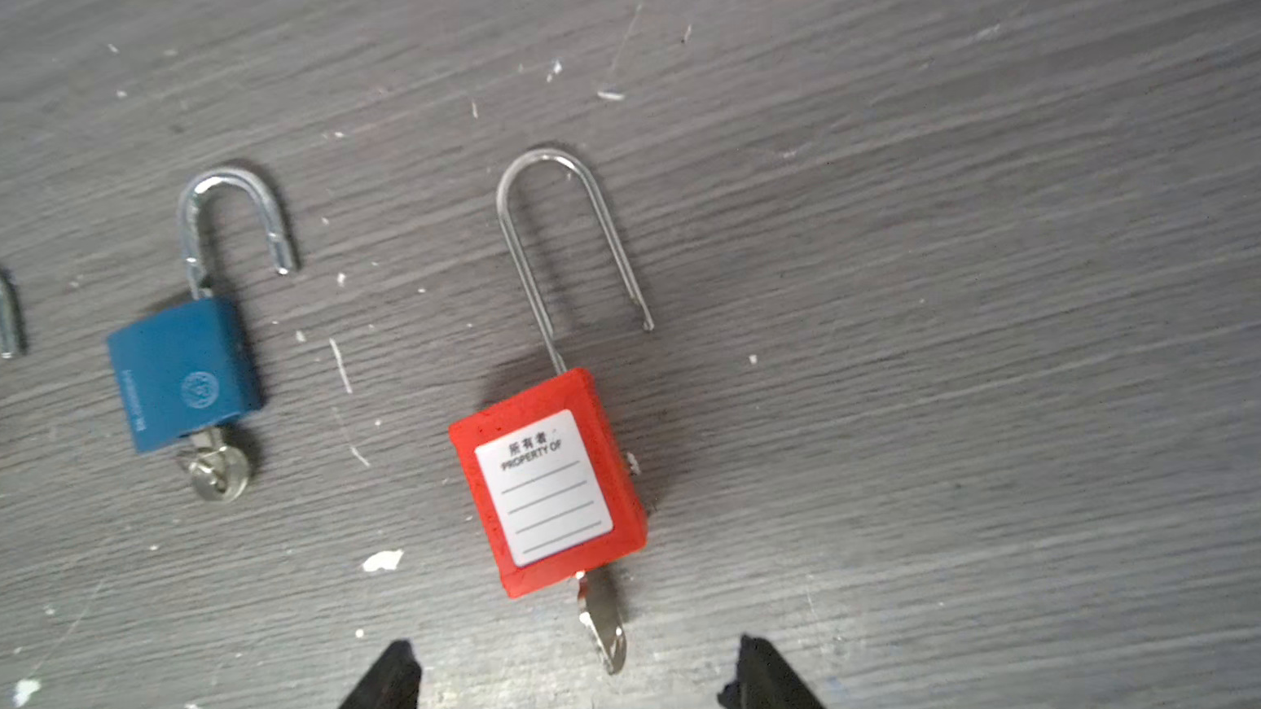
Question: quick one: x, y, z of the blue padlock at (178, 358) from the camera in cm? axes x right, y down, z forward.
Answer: (-11.8, 0.0, 16.1)

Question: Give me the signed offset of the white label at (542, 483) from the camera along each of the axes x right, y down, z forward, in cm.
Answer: (-1.0, 3.0, 14.0)

